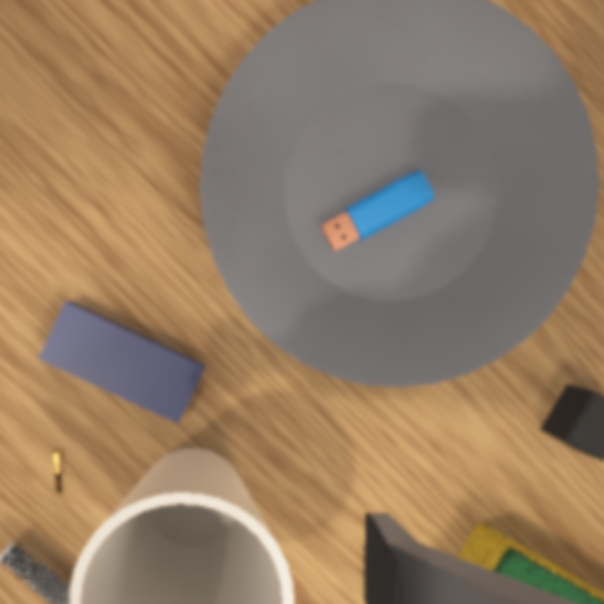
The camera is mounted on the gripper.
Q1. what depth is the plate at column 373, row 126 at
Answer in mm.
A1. Roughly 304 millimeters.

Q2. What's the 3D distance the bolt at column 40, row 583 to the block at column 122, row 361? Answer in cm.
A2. Approximately 9.9 centimeters.

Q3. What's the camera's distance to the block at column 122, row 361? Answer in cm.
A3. Looks like 27.9 centimeters.

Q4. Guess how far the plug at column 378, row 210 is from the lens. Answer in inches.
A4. Around 11.6 inches.

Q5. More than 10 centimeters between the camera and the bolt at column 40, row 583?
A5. Yes.

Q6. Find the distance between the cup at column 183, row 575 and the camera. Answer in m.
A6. I'd estimate 0.268 meters.

